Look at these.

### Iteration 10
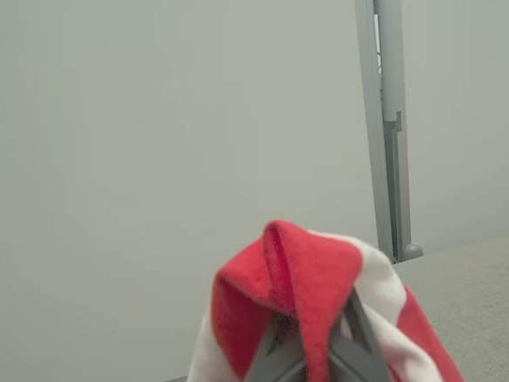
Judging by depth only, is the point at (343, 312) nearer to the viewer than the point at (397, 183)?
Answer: Yes.
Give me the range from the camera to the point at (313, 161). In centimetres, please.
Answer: 76.6 centimetres.
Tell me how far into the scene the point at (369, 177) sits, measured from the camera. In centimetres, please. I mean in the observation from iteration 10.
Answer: 78.5 centimetres.
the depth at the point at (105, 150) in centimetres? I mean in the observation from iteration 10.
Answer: 72.4 centimetres.

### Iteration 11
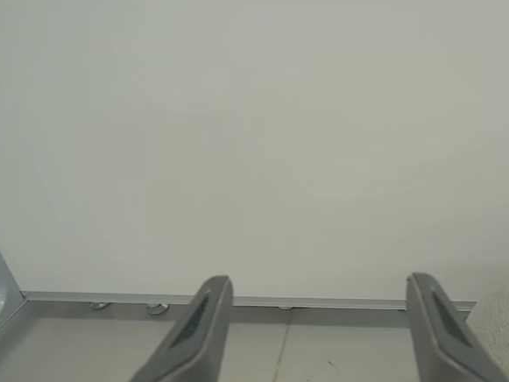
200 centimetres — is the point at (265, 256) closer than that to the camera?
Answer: Yes.
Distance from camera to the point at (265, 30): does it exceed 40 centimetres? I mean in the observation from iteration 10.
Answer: Yes.
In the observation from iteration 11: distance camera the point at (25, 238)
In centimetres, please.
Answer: 76.1 centimetres.

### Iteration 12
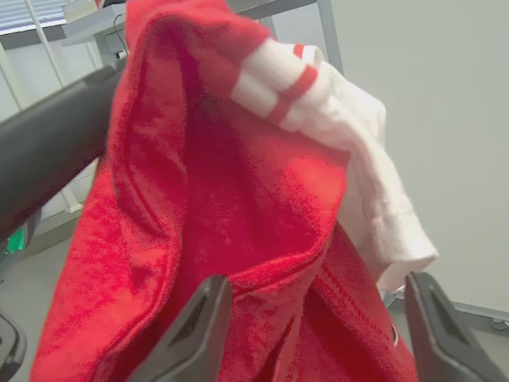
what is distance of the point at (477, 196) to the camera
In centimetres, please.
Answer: 69.8 centimetres.

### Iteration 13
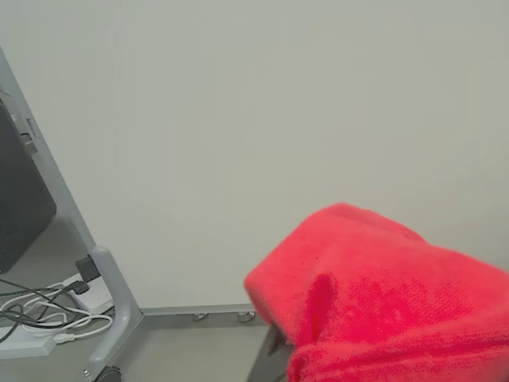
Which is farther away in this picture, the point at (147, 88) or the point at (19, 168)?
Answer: The point at (19, 168).
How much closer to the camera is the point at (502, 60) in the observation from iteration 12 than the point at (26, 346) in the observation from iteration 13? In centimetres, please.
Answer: 45.9 centimetres.
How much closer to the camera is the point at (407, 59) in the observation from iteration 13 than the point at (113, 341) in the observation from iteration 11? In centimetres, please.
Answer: 16.3 centimetres.
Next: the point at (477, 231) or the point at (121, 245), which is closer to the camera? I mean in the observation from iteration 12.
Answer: The point at (121, 245).
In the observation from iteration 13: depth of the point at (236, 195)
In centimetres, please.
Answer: 79.3 centimetres.
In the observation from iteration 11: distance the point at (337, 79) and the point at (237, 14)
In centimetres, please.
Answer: 13.7 centimetres.
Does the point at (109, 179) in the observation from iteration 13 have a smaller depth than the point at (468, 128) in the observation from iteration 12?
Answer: No.
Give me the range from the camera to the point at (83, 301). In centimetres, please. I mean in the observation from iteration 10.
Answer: 78.6 centimetres.
